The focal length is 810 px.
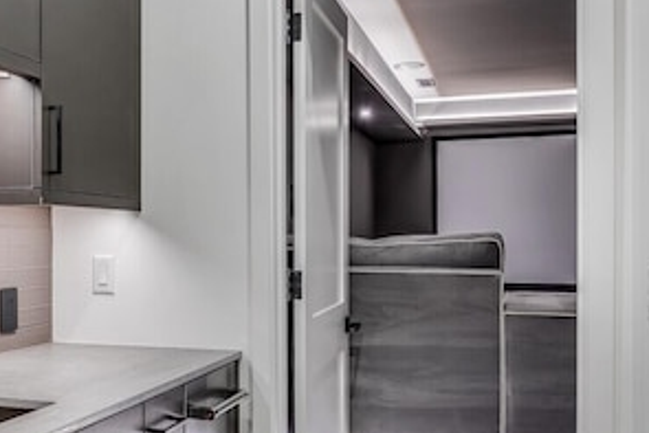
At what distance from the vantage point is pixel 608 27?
216cm

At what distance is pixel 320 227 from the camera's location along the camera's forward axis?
8.85ft

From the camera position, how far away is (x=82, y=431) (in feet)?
4.73

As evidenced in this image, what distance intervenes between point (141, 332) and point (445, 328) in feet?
6.25

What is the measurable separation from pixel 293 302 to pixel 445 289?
5.32 ft

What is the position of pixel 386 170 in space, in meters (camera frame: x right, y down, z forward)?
(0.61, -0.48, 8.72)

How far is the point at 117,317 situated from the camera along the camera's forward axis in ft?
7.95

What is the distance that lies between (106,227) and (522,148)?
6529 millimetres

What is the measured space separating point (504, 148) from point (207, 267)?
648 cm

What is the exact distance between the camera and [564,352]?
154 inches

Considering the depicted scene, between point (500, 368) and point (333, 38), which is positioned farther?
point (500, 368)

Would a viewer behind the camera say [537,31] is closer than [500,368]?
No

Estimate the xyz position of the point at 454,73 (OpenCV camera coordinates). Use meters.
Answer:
(0.99, -1.13, 6.69)

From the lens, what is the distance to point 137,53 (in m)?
2.41

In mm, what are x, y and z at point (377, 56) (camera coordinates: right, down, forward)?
(331, -1075, 5593)

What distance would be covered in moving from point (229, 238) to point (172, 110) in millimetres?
427

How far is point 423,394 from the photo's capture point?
12.7 feet

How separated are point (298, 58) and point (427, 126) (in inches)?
229

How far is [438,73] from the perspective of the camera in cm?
668

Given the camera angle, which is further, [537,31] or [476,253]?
[537,31]

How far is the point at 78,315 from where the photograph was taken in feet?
8.04

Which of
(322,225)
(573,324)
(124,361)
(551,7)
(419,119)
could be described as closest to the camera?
(124,361)

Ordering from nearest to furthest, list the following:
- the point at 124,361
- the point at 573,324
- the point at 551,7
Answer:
1. the point at 124,361
2. the point at 573,324
3. the point at 551,7
